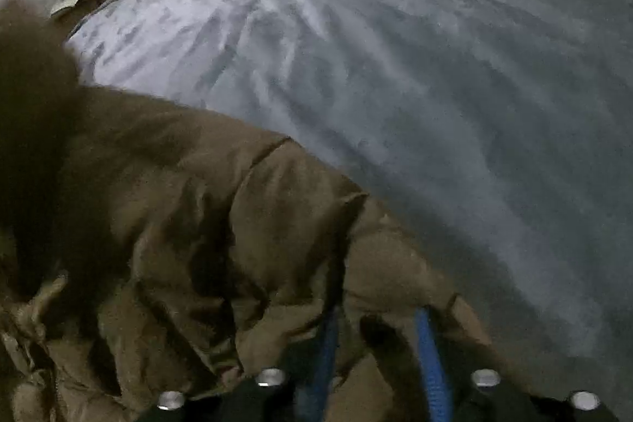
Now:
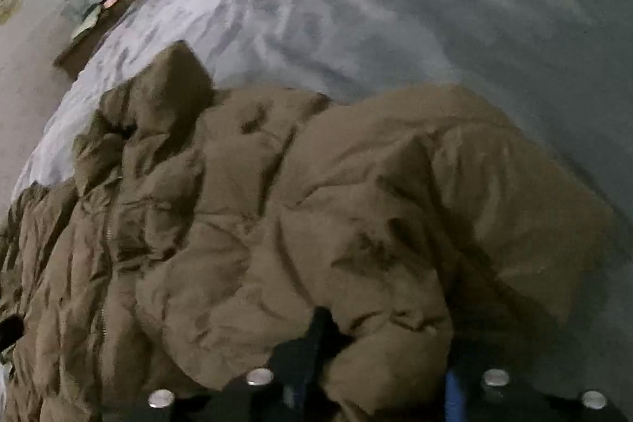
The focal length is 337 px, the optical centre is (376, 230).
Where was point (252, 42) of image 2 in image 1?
[249, 79]
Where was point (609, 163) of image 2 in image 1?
[631, 303]
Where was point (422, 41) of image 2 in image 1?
[457, 131]
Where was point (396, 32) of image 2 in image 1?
[427, 112]
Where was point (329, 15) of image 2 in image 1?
[345, 67]
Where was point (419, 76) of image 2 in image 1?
[457, 180]
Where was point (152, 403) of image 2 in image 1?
on the gripper
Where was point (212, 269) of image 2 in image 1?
out of view
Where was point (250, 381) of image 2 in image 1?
on the gripper
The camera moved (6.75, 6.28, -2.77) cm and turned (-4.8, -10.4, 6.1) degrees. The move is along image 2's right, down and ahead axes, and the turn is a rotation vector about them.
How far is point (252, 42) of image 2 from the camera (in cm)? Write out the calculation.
Same point in image 1: (249, 79)
Lens distortion: too large to triangulate
Depth: about 39.4 cm
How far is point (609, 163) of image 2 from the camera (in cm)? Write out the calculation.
Same point in image 1: (631, 303)
Lens distortion: too large to triangulate
Depth: about 18.7 cm
